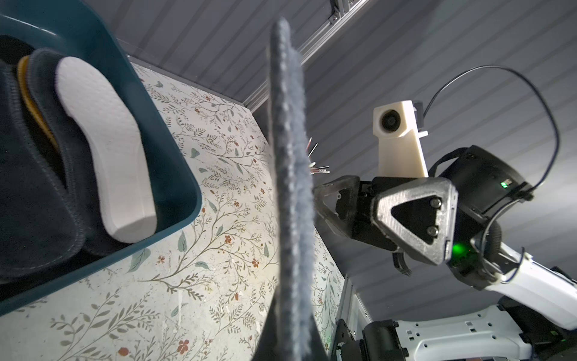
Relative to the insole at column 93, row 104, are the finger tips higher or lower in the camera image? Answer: Lower
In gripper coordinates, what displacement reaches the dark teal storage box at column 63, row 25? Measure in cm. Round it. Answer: Left: 32 centimetres, then up: 14 centimetres, then forward: 28 centimetres
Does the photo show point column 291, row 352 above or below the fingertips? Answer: Below
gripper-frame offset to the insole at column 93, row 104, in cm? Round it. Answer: Left: 24 centimetres, then up: 5 centimetres, then forward: 20 centimetres
